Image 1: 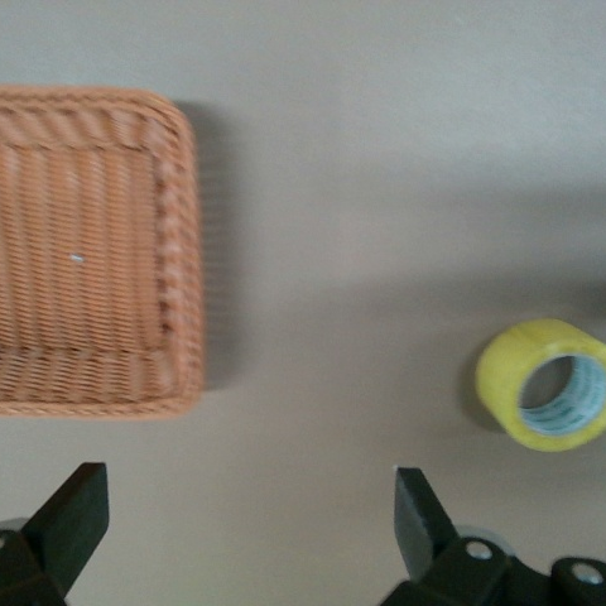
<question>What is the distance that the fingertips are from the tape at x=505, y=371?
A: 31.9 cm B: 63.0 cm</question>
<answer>A</answer>
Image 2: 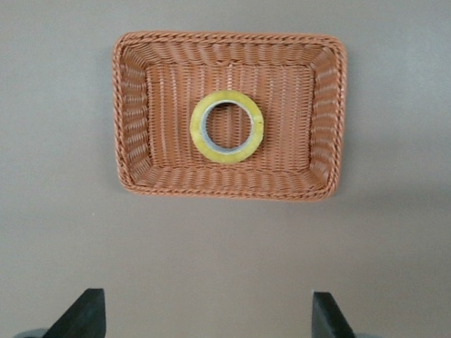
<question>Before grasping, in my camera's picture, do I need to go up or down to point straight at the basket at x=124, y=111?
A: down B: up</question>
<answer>B</answer>
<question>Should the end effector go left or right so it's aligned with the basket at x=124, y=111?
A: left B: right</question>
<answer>A</answer>
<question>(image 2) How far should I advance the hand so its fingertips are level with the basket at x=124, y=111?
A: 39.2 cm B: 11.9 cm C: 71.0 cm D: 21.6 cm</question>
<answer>A</answer>
